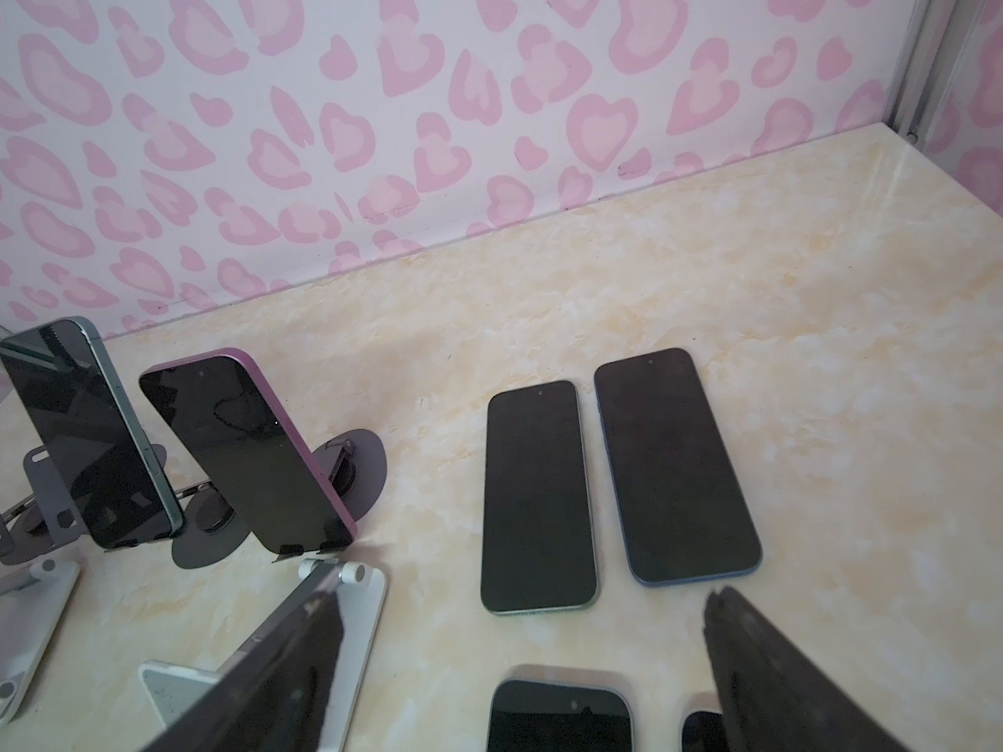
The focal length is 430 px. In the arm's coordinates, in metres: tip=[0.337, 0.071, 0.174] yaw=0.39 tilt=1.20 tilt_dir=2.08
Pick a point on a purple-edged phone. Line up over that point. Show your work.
Purple-edged phone: at (211, 396)
Going straight down, the gripper lands at: (610, 699)
Gap right in the picture ≈ -0.186 m
Gap up in the picture ≈ 0.125 m
Picture right, in the arm's axes = (cos(yaw), sin(yaw)) = (cos(0.39), sin(0.39)) = (0.925, 0.380)
Picture up, in the arm's axes = (-sin(yaw), cos(yaw)) = (-0.380, 0.925)
Move = gap right * picture right + gap up * picture up = -0.186 * (0.925, 0.380) + 0.125 * (-0.380, 0.925) = (-0.220, 0.045) m
Target = tip + move = (0.337, 0.071) + (-0.220, 0.045) = (0.117, 0.116) m
Distance to move = sqrt((-0.220)^2 + 0.045^2) = 0.225 m
Lined up already (within 0.02 m)? 0.225 >= 0.02, so no
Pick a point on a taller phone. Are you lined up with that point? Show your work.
Taller phone: at (56, 361)
Going straight down, the gripper lands at: (610, 699)
Gap right in the picture ≈ -0.305 m
Gap up in the picture ≈ 0.161 m
Picture right, in the arm's axes = (cos(yaw), sin(yaw)) = (cos(0.39), sin(0.39)) = (0.925, 0.380)
Picture up, in the arm's axes = (-sin(yaw), cos(yaw)) = (-0.380, 0.925)
Move = gap right * picture right + gap up * picture up = -0.305 * (0.925, 0.380) + 0.161 * (-0.380, 0.925) = (-0.343, 0.033) m
Target = tip + move = (0.337, 0.071) + (-0.343, 0.033) = (-0.006, 0.104) m
Distance to move = sqrt((-0.343)^2 + 0.033^2) = 0.345 m
Lined up (within 0.02 m)? 0.345 >= 0.02, so no
